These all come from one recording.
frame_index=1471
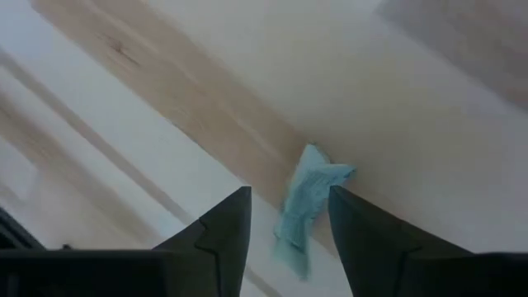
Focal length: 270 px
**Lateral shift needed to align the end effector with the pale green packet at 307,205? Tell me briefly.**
Maybe 0.8 cm to the right.

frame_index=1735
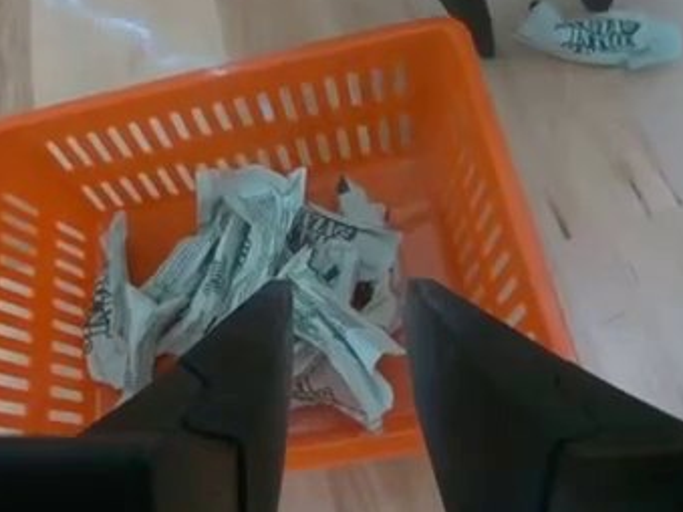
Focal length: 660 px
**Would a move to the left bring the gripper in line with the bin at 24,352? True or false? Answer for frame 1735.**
True

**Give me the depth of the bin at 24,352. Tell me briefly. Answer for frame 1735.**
19.2 cm, roughly.

